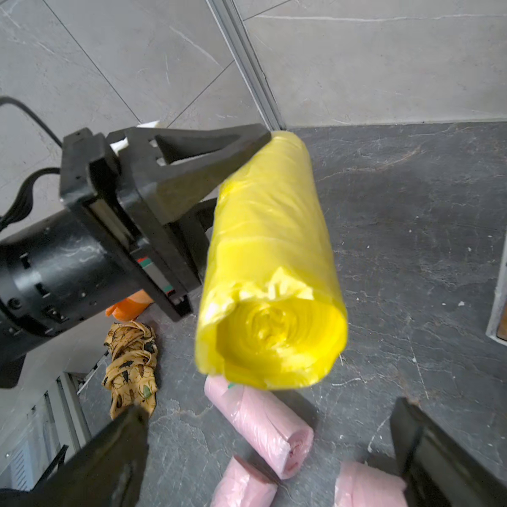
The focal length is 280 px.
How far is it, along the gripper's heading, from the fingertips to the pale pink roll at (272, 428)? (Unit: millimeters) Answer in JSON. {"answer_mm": 114}
